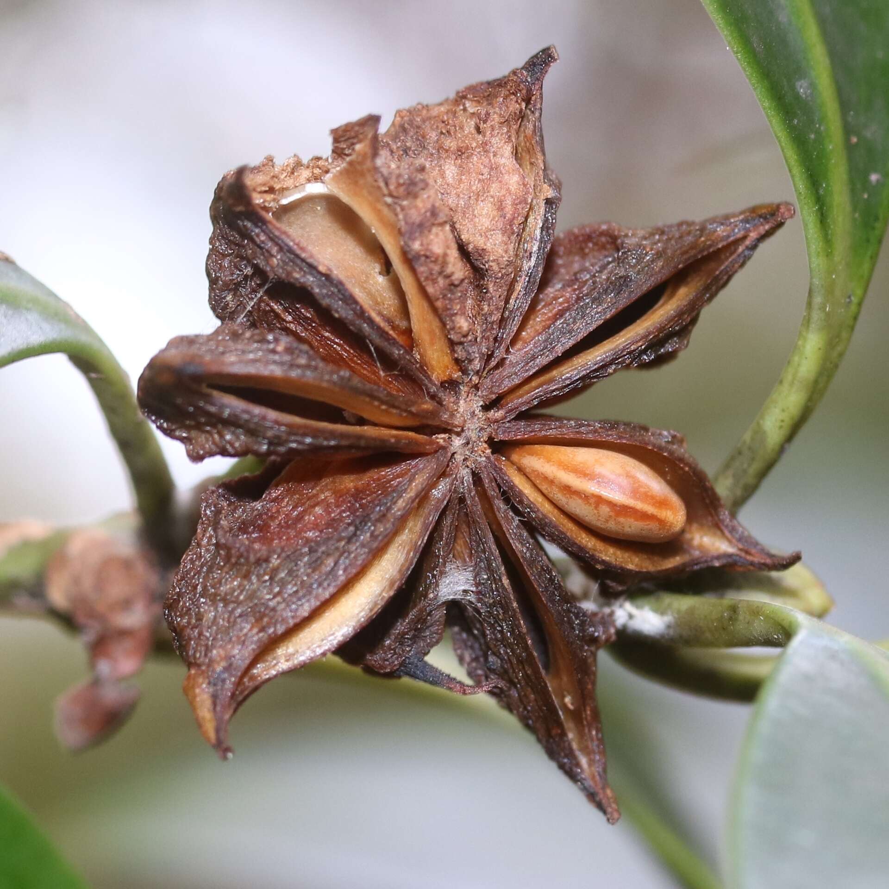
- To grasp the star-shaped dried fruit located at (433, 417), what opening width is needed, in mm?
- 26 millimeters.
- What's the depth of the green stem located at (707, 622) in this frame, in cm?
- 5.0 centimeters.
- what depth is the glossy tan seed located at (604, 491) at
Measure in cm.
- 5.0 centimeters.
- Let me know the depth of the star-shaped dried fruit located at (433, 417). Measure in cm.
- 4.9 centimeters.
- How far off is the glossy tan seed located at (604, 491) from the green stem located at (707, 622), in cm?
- 0.6 centimeters.
